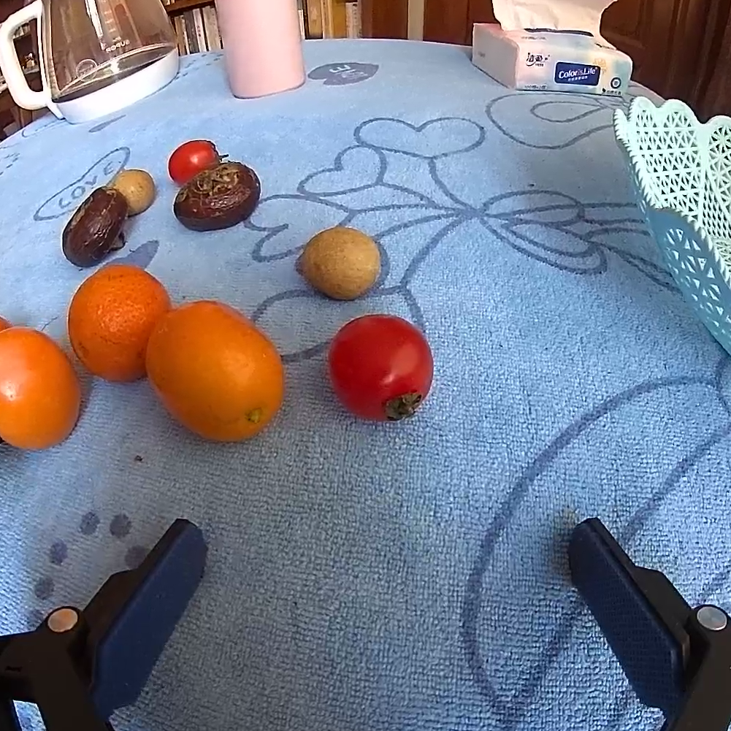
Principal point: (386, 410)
### Report the vector from the camera to the pink bottle as three numbers in cm, with axes x right, y down, z forward.
-9.5, -26.5, 26.4

### Tell me the coordinates of the tissue pack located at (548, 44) in the camera's frame of reference, where the axes are x right, y down, z forward, in cm.
13.5, -29.1, 26.3

